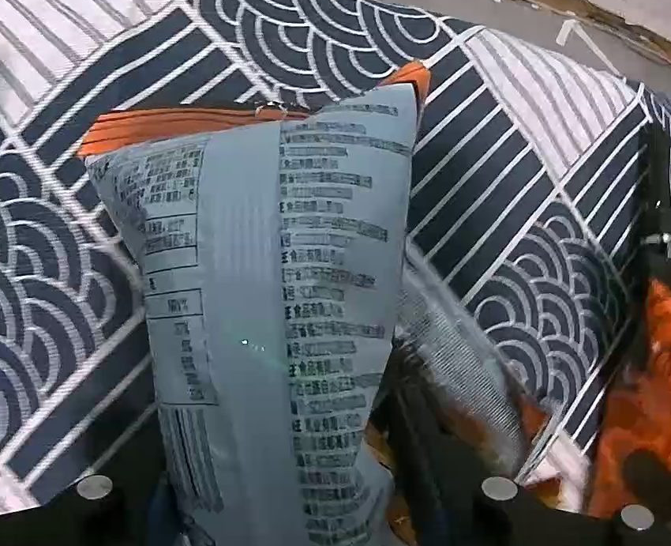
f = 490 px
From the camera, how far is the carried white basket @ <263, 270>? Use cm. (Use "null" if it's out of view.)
null
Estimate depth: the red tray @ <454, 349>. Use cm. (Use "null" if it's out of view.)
null
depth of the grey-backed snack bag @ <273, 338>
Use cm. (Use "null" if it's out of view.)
I'd say 7.9 centimetres.
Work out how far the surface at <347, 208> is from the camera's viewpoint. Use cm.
Roughly 8.3 centimetres.
